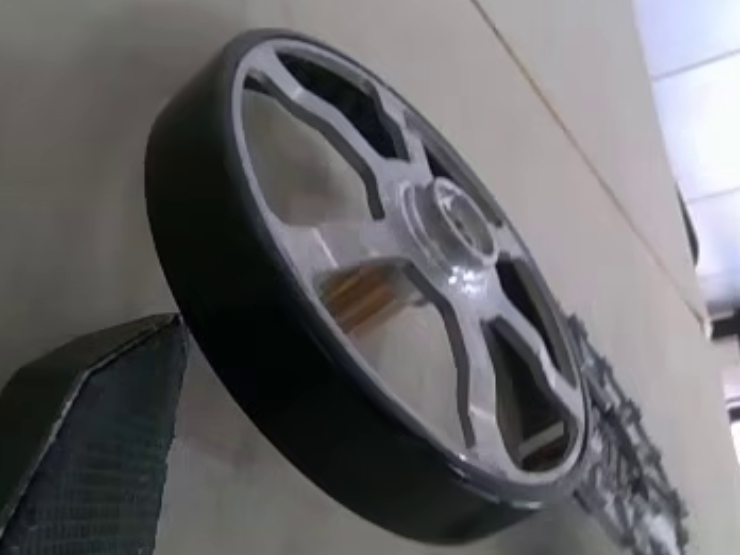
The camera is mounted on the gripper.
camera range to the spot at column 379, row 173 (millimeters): 131
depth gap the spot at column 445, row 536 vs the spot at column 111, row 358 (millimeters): 23
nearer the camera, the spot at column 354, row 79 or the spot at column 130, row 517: spot at column 130, row 517
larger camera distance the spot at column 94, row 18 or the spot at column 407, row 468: spot at column 94, row 18
